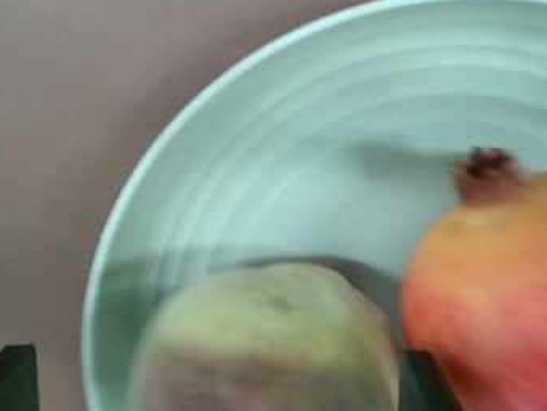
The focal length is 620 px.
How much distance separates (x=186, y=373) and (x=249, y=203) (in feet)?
0.18

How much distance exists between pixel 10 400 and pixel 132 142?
91 millimetres

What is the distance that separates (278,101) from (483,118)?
0.204 ft

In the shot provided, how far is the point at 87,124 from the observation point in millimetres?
202

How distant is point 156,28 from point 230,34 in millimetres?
24

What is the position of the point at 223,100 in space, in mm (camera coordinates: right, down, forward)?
(-14, -30, 173)

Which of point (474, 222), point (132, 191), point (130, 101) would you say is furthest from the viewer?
point (130, 101)

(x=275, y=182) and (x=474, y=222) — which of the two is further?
(x=275, y=182)

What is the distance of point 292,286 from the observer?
0.18 metres

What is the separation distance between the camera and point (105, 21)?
0.629ft

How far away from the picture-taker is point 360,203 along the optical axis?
0.20 meters

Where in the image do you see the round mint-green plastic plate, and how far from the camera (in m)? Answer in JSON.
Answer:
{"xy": [278, 118], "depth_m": 0.183}

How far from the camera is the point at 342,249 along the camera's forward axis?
20.2 cm

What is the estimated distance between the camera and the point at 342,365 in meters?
0.17

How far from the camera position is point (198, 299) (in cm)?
17.7

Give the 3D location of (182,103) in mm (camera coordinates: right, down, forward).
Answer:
(-30, -33, 198)

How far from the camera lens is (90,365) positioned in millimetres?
196

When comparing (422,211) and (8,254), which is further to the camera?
(8,254)
